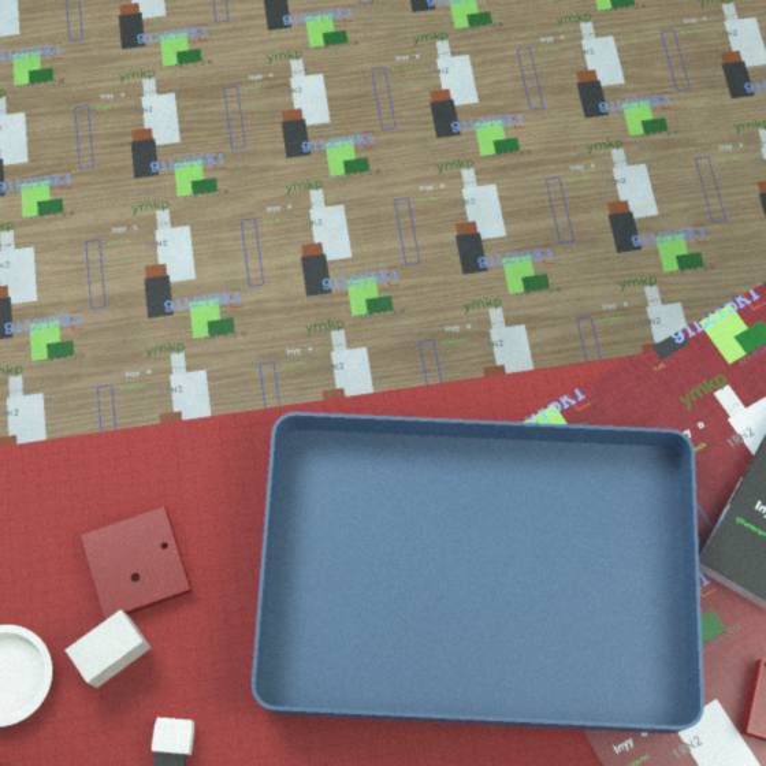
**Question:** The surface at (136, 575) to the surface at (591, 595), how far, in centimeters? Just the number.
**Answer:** 32

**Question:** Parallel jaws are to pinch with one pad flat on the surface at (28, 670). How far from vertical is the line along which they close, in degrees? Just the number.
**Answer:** 0

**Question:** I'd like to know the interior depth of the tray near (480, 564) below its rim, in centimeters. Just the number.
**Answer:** 3

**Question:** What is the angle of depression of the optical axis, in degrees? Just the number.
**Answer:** 70

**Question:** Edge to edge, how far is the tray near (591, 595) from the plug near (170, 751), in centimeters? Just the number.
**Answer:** 5

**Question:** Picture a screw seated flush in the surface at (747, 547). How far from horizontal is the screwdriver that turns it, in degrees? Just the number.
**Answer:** 90

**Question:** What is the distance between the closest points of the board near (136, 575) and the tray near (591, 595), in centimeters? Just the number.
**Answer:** 5

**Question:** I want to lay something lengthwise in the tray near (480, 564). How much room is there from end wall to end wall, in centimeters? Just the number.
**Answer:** 29

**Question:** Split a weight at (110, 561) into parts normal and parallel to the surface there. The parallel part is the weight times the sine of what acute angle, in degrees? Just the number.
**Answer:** 0

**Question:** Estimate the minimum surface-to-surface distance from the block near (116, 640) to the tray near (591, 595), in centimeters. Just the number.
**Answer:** 8

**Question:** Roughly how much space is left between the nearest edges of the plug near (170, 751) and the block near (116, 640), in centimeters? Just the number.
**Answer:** 4

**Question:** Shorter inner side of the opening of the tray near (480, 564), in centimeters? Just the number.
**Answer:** 20

